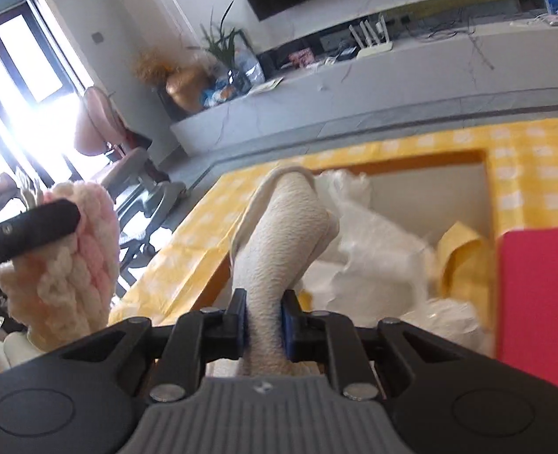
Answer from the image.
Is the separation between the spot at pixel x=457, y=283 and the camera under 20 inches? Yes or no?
yes
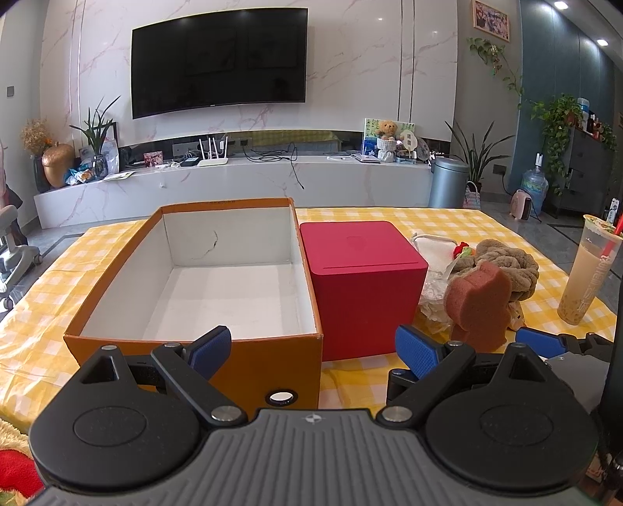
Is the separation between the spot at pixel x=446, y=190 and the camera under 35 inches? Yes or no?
no
